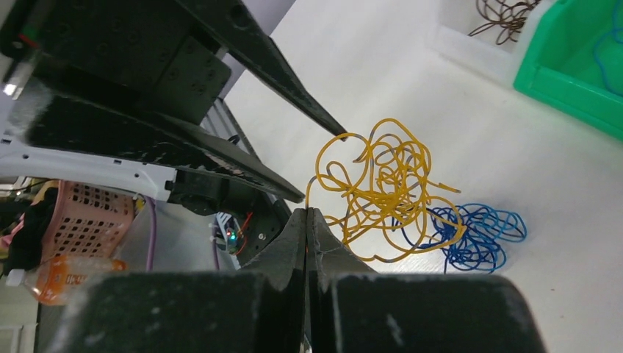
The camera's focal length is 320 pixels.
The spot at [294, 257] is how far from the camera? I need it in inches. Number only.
3.4
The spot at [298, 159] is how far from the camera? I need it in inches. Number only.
19.7
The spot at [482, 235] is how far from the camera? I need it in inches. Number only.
12.0
